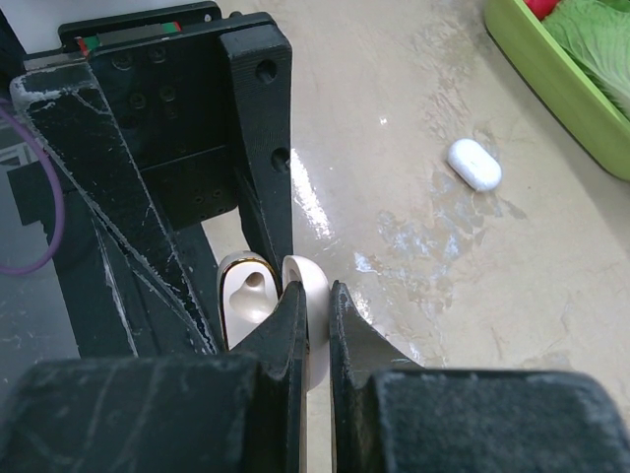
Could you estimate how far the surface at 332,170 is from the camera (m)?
It's 0.439 metres away.
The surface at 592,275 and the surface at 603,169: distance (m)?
roughly 0.134 metres
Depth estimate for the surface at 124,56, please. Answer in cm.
Maybe 11.4 centimetres.
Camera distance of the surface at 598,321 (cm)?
Close to 41.3 centimetres.
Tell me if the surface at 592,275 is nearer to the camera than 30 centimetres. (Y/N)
N
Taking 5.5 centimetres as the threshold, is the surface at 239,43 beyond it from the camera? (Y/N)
Y
